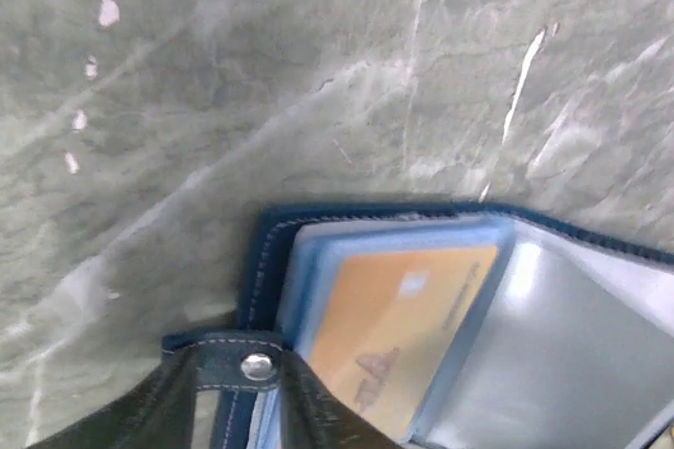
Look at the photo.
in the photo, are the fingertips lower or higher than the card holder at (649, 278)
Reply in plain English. In the photo, the fingertips appear lower than the card holder at (649, 278).
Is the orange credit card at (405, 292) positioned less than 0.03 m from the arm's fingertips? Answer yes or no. No.
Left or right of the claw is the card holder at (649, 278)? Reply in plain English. Right, no doubt.
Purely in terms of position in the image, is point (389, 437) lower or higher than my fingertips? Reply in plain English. In the image, point (389, 437) appears lower than the fingertips.
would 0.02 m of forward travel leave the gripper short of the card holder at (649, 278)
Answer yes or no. Yes.
